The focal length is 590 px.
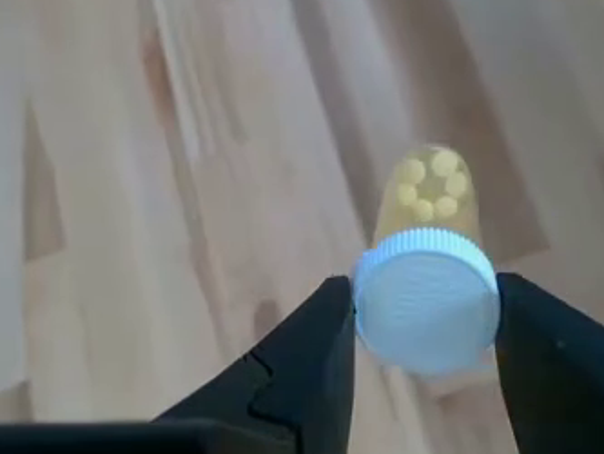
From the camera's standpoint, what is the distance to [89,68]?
1.316ft

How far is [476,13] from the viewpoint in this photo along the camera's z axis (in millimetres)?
307

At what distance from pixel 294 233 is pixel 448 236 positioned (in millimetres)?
230

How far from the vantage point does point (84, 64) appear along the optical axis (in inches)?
15.89

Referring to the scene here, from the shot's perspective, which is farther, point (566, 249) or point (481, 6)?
point (481, 6)

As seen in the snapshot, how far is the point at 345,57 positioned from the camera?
0.332m

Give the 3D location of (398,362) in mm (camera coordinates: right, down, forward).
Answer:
(17, 24, 103)

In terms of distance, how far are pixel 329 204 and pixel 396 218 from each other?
17.8 centimetres

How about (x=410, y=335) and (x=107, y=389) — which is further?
(x=107, y=389)

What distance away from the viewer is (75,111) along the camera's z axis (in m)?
0.399

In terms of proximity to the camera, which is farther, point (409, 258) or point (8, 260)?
point (8, 260)

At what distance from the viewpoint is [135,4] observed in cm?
39.7

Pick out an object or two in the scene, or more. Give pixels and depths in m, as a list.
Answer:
- yellow bottle [428,242]: 0.095 m

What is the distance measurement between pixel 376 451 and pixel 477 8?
237 millimetres

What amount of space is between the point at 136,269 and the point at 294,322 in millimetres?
288

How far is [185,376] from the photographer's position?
0.334 meters

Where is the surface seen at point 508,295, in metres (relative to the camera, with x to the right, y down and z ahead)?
(0.034, 0.011, 0.093)

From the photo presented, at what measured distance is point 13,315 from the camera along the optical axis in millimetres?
386
